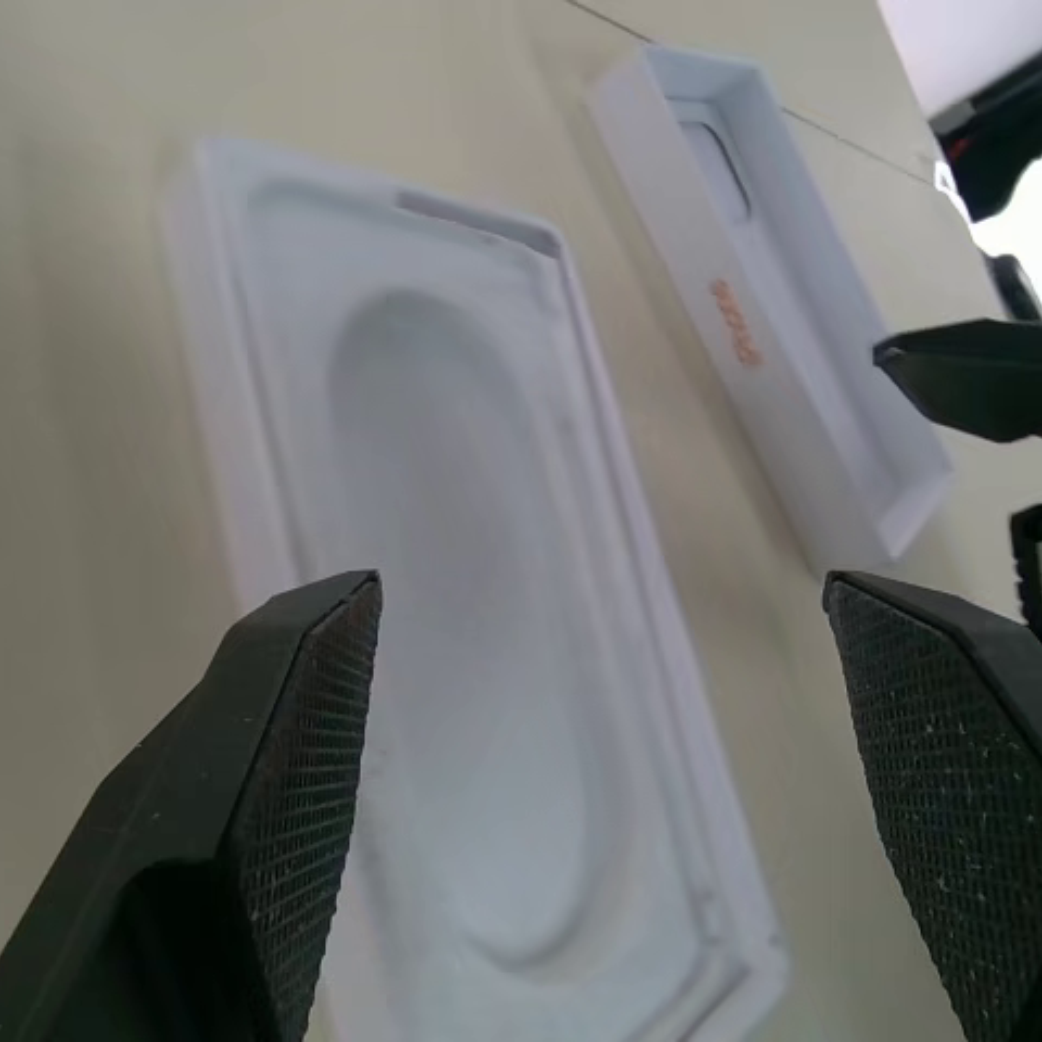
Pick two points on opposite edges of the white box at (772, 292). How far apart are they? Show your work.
Real size ≈ 19.7 cm
Endpoints: (654, 46), (898, 554)
Size in pixels = √((898 − 654)² + (554 − 46)²) = 564 px
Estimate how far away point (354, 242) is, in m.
0.180
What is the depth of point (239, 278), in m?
0.152
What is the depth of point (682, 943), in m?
0.190
